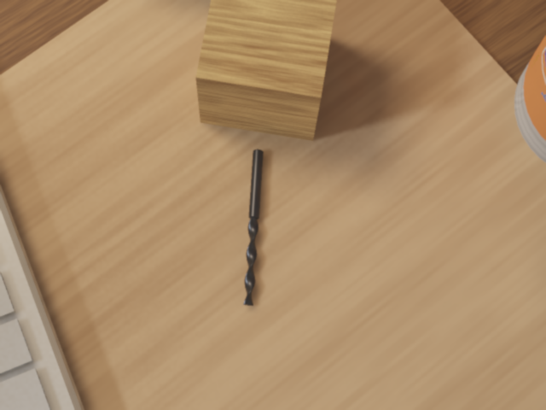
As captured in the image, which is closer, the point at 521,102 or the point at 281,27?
the point at 281,27

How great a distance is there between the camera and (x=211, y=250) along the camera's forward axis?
1.333ft

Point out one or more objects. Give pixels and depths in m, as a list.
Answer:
- cube [264, 65]: 0.380 m

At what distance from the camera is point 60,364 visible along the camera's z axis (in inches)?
14.94

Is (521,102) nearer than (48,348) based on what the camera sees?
No

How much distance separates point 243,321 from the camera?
39.9 centimetres

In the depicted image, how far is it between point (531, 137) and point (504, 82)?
2.8 cm

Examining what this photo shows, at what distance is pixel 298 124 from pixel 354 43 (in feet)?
0.163

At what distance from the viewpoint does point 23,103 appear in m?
0.421

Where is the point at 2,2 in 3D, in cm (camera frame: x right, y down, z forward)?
(-11.0, -8.2, 43.5)

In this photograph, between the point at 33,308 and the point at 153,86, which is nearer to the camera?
the point at 33,308

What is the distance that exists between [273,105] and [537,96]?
0.320ft

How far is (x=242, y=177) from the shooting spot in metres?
0.415

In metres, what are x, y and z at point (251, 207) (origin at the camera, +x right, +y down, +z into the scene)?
(-0.008, 0.001, 0.408)

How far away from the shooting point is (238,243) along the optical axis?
0.408 meters

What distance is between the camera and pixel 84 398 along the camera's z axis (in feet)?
1.278

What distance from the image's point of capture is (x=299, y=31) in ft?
1.260

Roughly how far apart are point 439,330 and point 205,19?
0.155 meters
